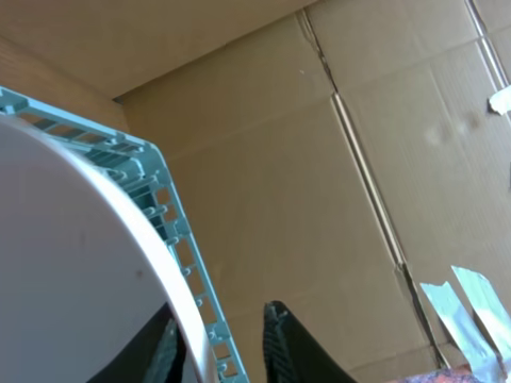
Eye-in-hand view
1. State the distance between the gripper fingertips and the white plate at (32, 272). Roughly is fine.
Around 8cm, I'd say.
